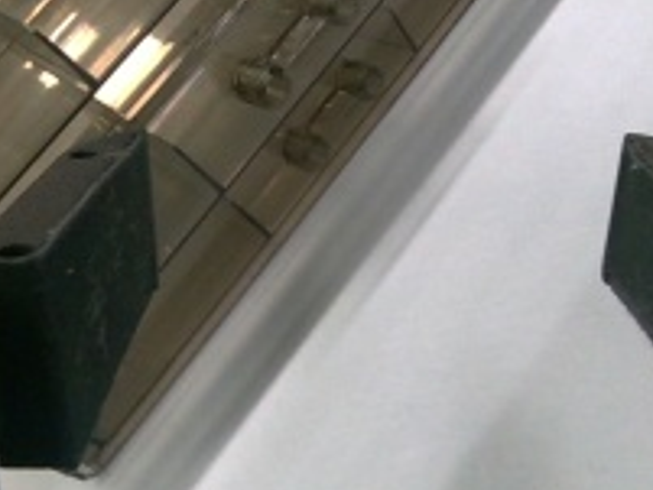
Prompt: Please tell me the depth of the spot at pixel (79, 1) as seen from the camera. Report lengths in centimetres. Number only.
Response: 14.6

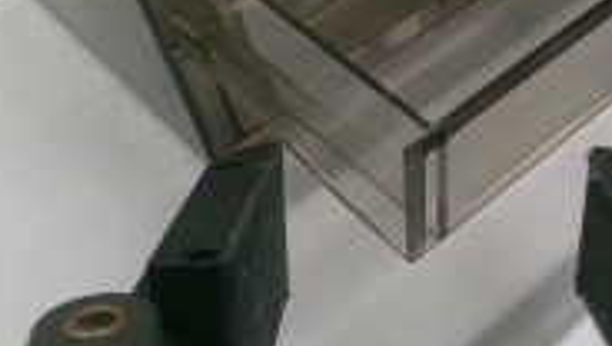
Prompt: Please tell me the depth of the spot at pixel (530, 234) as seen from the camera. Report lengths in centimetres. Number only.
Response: 15.8

